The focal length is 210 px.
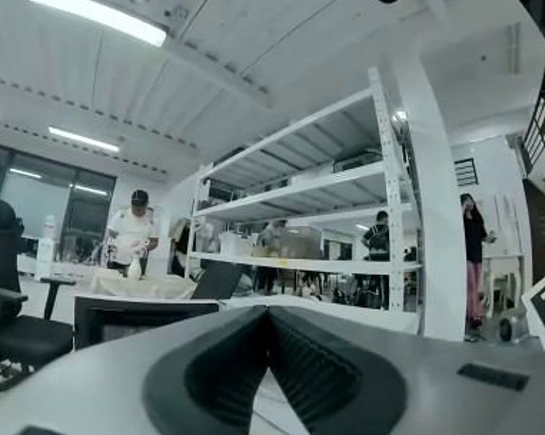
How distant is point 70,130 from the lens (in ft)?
8.108

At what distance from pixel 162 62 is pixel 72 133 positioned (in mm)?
2089

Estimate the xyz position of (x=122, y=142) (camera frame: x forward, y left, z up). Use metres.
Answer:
(3.424, 2.822, 1.386)

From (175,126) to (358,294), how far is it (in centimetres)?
343.0

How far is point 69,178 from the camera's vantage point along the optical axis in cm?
349.9

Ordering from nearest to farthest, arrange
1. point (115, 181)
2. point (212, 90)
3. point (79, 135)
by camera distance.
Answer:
point (212, 90), point (79, 135), point (115, 181)

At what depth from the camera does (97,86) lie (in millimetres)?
1978

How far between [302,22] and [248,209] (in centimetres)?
162.8

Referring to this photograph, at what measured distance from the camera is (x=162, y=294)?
1516 millimetres

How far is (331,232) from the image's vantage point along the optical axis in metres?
7.566

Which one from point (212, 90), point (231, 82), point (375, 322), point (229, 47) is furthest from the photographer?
point (212, 90)

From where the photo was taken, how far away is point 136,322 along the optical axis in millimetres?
434

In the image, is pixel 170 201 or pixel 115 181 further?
pixel 170 201

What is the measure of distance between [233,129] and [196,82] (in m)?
1.016

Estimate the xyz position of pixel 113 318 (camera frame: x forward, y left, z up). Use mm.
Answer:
(405, 358, -236)

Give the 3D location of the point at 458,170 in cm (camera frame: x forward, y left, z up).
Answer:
(503.3, -531.4, 124.8)

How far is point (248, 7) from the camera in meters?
1.253

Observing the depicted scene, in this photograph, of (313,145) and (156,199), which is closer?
(313,145)

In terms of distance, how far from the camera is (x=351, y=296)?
2.272 m

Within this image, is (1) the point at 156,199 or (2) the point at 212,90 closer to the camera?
(2) the point at 212,90

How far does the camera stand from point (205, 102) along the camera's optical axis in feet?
8.008

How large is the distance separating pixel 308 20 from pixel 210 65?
0.991 m

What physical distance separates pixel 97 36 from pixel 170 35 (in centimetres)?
78.2
